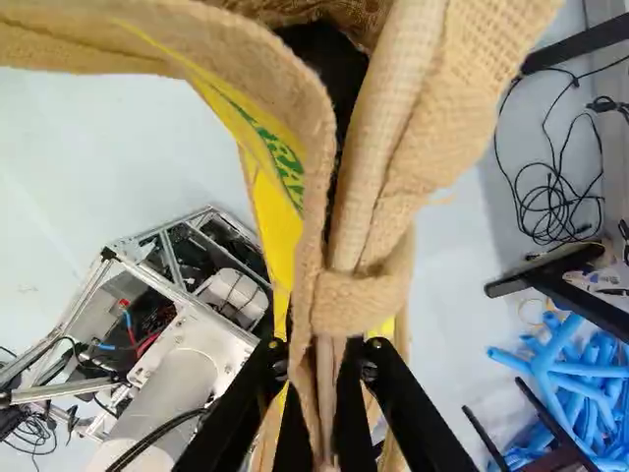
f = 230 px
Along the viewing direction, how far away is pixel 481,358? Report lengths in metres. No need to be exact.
1.29 metres
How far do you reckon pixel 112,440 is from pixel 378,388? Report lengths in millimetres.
439 millimetres
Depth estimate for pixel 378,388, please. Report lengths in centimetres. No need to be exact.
12 centimetres
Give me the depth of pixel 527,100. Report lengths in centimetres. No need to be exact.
88 centimetres
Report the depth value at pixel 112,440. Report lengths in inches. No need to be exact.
13 inches
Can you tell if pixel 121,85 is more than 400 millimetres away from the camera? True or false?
true
